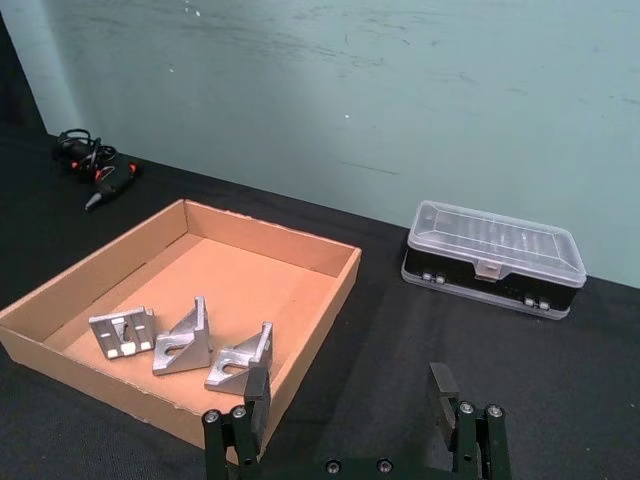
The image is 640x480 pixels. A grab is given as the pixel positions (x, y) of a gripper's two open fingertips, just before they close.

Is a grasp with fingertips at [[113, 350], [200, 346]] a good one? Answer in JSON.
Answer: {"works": false, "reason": "too_narrow"}

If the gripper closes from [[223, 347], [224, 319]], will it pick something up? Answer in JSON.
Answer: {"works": false, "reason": "slips"}

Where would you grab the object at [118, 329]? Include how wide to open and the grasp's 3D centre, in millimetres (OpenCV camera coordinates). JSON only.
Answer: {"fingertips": [[145, 383], [168, 318]], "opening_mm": 61, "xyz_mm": [-118, 78, 286]}

